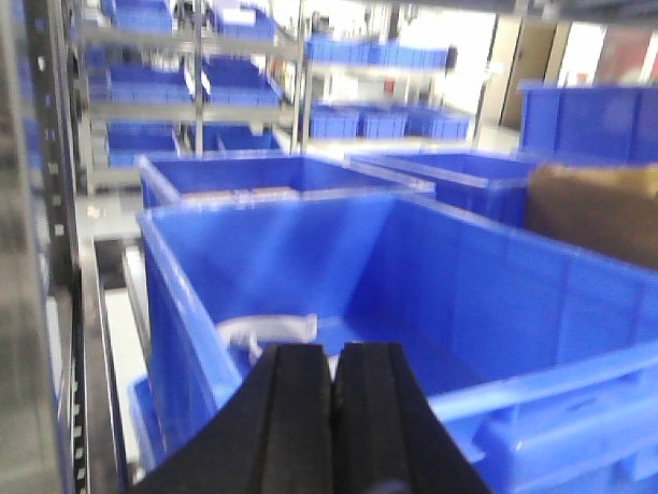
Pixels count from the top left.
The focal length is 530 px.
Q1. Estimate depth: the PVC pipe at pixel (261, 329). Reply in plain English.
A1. The depth is 61.1 cm.

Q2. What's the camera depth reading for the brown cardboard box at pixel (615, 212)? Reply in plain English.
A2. 63.0 cm or so.

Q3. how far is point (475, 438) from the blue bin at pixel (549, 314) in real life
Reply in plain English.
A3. Roughly 25.0 cm.

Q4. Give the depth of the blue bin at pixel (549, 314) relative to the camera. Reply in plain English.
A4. The blue bin at pixel (549, 314) sits about 46.6 cm away.

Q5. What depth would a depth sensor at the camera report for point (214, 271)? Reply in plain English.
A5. About 60.8 cm.

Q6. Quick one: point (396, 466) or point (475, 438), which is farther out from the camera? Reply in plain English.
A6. Point (475, 438) is the farther one.

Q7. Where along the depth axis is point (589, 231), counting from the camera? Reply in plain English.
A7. Its depth is about 68.1 cm.

